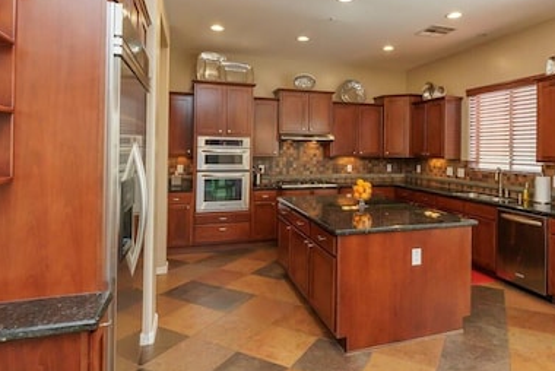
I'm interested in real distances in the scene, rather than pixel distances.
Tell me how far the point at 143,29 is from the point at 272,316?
2488 mm

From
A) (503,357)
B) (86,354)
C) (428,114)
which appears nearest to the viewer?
(86,354)

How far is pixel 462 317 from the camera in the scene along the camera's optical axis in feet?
9.73

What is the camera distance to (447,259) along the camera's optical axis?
113 inches

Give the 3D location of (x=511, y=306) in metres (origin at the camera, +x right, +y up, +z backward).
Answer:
(2.23, -1.13, -3.38)

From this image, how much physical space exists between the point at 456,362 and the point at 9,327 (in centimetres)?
253

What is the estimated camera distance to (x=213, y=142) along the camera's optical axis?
17.5ft

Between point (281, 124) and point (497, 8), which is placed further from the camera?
point (281, 124)

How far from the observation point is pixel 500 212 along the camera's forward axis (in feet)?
12.7

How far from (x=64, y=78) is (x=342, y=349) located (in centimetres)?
242

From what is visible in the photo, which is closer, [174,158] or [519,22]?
[519,22]

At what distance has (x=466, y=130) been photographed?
17.0 ft

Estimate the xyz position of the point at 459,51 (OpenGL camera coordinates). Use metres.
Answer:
(2.81, 2.06, -5.22)

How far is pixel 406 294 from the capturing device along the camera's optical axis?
2.79 metres

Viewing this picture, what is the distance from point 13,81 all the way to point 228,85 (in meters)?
3.91

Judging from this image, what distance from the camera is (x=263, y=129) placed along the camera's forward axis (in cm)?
582

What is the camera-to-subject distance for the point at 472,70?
4997mm

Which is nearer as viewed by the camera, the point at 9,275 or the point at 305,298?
the point at 9,275

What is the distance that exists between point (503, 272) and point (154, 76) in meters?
3.97

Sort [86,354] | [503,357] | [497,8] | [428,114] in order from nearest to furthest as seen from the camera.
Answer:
[86,354]
[503,357]
[497,8]
[428,114]

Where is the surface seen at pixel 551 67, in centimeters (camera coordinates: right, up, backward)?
(296, 127, -356)

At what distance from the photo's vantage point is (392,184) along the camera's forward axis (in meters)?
6.41

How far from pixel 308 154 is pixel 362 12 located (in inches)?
116
